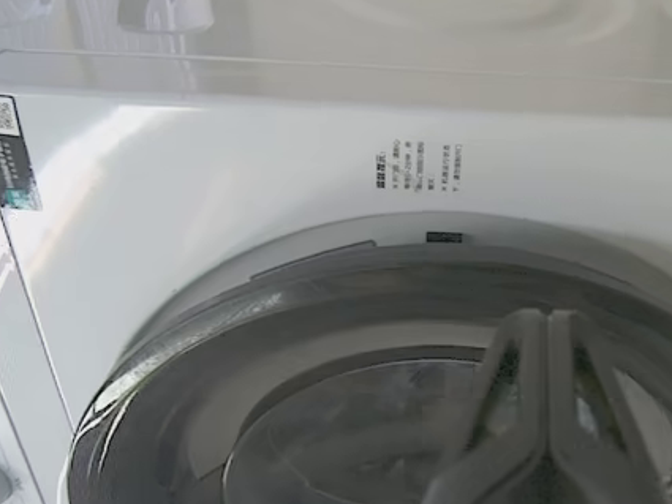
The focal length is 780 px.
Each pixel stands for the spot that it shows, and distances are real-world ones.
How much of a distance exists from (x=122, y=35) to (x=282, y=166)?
0.413 ft

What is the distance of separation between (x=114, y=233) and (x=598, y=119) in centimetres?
26.0

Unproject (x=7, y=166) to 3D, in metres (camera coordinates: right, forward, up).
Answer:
(-0.160, 0.429, 0.044)

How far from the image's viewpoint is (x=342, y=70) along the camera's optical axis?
41.4 cm

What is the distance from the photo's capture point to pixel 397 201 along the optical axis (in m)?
0.410

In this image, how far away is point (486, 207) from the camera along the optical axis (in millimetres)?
404

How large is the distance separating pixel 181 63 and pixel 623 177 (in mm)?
237

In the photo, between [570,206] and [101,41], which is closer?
[570,206]

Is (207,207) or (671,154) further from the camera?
(207,207)

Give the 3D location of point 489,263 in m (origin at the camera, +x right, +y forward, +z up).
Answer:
(0.075, 0.377, -0.006)

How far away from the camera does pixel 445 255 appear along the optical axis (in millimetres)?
384

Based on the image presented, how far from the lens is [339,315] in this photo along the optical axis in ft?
1.299

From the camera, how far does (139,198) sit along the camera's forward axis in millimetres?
430

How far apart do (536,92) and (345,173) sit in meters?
0.108

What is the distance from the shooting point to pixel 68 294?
0.474 m

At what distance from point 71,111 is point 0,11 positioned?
0.403 ft

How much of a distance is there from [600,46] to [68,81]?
0.938 ft

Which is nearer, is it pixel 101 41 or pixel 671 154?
pixel 671 154

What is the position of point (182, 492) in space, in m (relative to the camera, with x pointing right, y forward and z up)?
(-0.090, 0.521, -0.148)

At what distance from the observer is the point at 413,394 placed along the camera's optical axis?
1.584 ft

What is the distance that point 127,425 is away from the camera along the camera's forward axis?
0.456 metres
